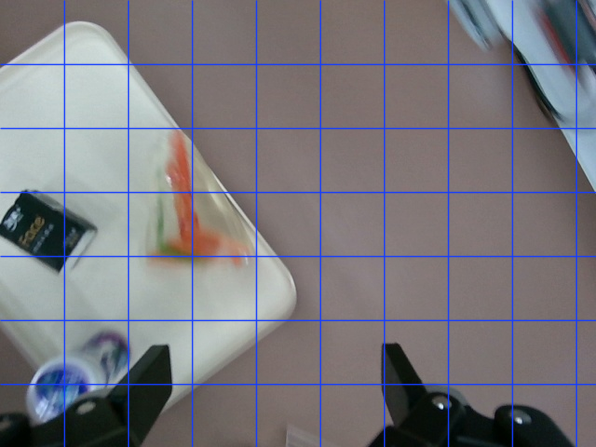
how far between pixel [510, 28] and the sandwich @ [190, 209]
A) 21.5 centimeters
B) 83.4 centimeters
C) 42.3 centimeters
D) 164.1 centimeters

C)

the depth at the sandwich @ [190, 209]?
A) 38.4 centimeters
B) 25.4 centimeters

A)

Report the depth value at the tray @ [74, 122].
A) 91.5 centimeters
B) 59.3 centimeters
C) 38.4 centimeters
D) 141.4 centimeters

C)

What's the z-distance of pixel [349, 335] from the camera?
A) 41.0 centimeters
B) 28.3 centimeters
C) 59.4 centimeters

A)

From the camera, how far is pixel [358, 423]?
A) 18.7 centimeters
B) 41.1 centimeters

B)

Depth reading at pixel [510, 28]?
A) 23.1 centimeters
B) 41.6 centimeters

B)

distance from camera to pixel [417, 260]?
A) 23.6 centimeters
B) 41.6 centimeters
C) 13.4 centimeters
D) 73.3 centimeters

B)

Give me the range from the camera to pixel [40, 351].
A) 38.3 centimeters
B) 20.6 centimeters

A)

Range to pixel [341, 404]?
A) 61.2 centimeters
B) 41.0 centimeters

B)

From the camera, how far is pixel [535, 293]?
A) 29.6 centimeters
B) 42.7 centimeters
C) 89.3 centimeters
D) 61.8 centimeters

B)

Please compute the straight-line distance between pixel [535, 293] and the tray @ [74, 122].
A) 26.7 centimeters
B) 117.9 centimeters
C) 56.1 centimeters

C)

